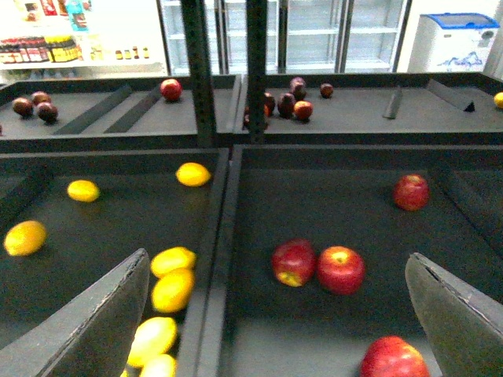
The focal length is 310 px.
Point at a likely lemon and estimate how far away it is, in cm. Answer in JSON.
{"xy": [192, 174], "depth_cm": 86.4}
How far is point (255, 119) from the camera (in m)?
0.908
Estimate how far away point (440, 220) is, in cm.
74.2
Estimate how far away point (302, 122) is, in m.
1.221
